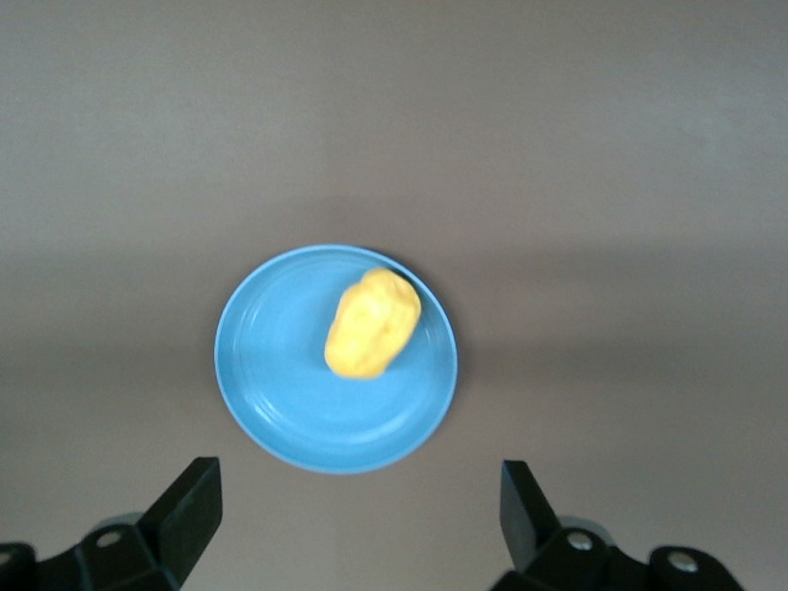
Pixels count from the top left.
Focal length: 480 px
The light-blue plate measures 20.0 centimeters across.
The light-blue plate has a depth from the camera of 41.9 centimeters.
